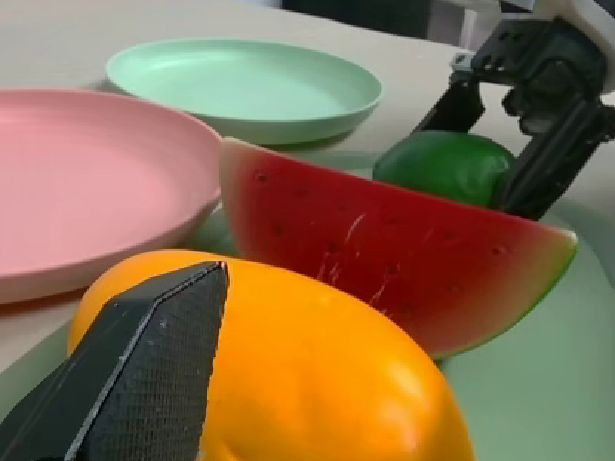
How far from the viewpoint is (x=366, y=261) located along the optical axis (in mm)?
191

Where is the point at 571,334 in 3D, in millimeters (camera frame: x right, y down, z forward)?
(102, 41, 217)

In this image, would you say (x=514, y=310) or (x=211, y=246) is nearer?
(x=514, y=310)

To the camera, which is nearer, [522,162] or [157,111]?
[522,162]

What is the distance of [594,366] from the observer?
202 millimetres

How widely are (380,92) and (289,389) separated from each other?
30.6 centimetres

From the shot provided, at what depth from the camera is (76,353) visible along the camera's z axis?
72 millimetres

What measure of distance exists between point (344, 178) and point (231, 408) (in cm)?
9.2

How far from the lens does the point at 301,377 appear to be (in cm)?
12.5

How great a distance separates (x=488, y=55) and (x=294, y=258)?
0.474 feet

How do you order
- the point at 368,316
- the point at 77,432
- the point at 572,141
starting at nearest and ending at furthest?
the point at 77,432
the point at 368,316
the point at 572,141

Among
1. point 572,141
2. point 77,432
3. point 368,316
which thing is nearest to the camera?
point 77,432

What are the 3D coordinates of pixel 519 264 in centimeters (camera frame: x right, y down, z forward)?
(6.4, 1.0, 17.1)

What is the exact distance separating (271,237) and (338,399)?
0.095 meters

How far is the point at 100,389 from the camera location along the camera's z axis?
0.065 meters

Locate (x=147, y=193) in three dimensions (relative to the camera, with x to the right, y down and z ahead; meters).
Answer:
(-0.077, -0.018, 0.294)

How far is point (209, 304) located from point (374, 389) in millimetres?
46

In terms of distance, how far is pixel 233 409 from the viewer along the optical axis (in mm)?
122

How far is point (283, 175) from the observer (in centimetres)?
20.3

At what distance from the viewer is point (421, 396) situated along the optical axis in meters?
0.124

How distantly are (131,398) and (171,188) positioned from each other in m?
0.236

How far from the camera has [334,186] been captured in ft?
0.636

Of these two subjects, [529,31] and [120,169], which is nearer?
[529,31]
